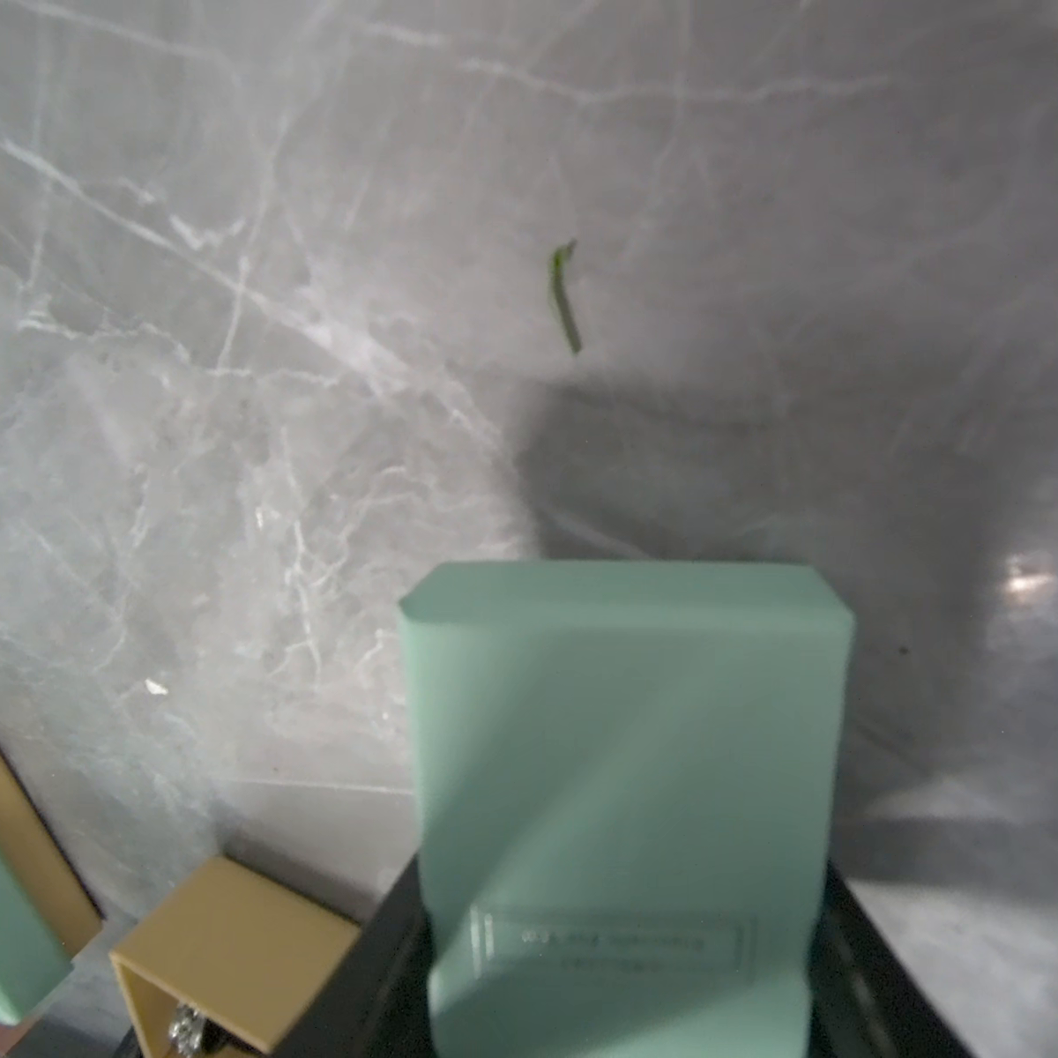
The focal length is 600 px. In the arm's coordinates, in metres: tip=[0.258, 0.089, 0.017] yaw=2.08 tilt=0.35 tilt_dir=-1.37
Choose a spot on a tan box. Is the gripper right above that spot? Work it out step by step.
Tan box: pixel (235, 949)
Spot straight below the gripper: (622, 802)
Error right in the image ≈ -0.086 m
Error up in the image ≈ -0.054 m
Image right, in the arm's axes = (cos(yaw), sin(yaw)) = (cos(2.08), sin(2.08)) = (-0.487, 0.873)
Image up, in the arm's axes = (-sin(yaw), cos(yaw)) = (-0.873, -0.487)
Move = error right × image right + error up × image up = -0.086 × (-0.487, 0.873) + (-0.054) × (-0.873, -0.487) = (0.089, -0.049) m
Target = tip + move = (0.258, 0.089) + (0.089, -0.049) = (0.347, 0.040) m
Length of the move = √(0.089² + (-0.049)²) = 0.102 m
Lined up (within 0.02 m)? 0.102 ≥ 0.02, so no
